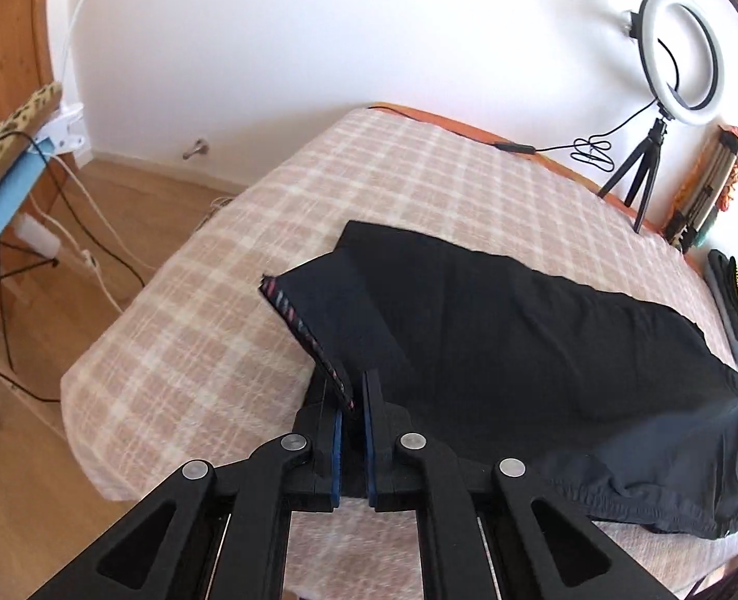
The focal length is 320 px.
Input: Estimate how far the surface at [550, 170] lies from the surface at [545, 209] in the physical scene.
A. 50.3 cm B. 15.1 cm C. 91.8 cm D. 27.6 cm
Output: B
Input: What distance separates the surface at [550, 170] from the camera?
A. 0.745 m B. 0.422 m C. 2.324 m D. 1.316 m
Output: B
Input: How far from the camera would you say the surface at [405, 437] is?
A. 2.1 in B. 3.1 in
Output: B
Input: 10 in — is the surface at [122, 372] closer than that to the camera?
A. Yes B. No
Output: A
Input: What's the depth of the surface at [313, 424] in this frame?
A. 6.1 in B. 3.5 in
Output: B
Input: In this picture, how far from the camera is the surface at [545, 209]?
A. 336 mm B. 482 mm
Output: A
